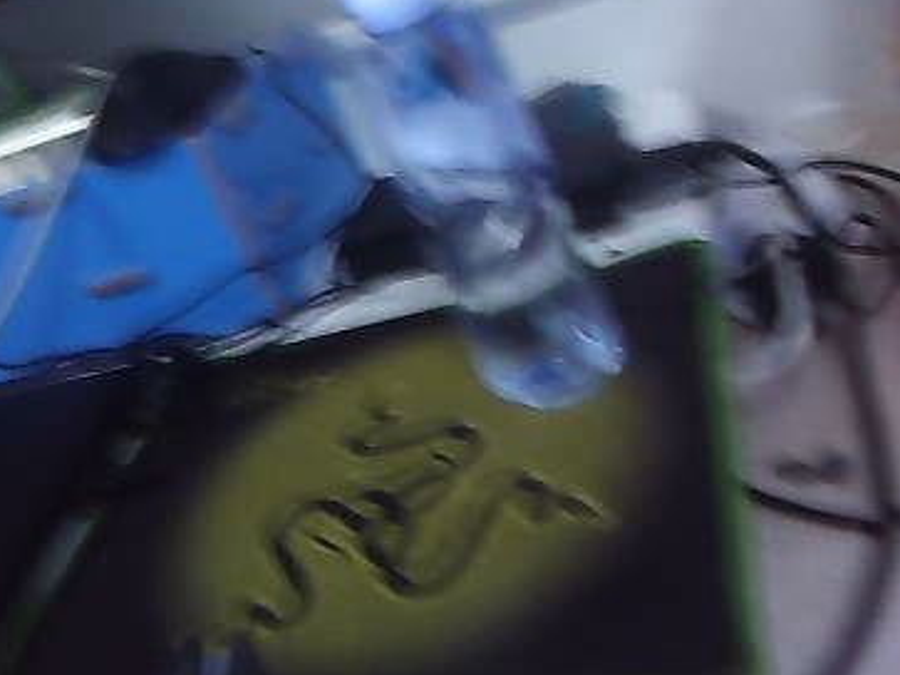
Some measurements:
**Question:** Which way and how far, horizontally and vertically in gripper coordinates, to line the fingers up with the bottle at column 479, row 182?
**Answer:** Right: 6.2 centimeters; down: 12.8 centimeters.

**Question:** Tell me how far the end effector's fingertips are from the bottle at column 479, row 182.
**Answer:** 32.8 centimeters.

